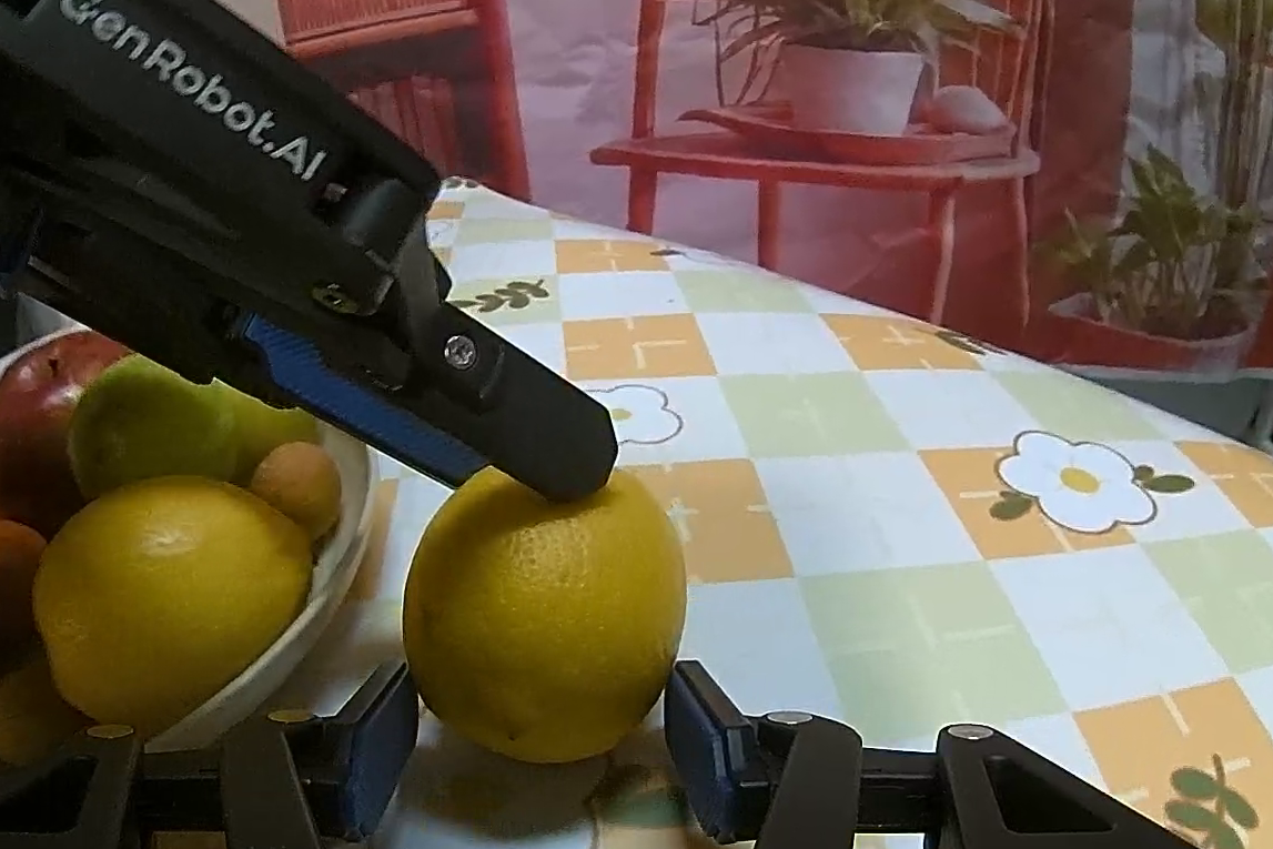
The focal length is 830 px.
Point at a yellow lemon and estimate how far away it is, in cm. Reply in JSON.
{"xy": [538, 618], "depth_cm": 12.2}
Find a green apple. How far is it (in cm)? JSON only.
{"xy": [144, 423], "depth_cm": 18.3}
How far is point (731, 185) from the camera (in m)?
0.748
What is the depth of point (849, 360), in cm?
30.1
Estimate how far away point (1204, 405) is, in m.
0.824
